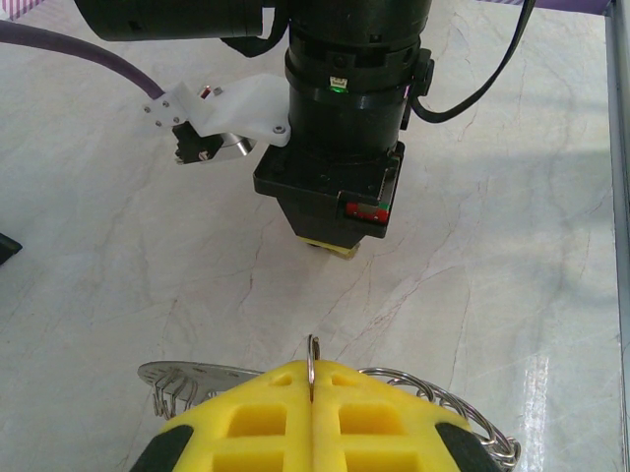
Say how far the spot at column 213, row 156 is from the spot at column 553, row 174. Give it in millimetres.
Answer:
271
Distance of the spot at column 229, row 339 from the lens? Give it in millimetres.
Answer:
251
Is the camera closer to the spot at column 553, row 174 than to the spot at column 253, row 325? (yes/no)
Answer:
no
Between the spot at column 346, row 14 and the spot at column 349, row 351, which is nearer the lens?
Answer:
spot at column 346, row 14
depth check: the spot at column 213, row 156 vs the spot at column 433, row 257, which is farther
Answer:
spot at column 433, row 257
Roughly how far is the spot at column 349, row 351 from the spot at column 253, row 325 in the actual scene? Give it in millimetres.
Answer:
65
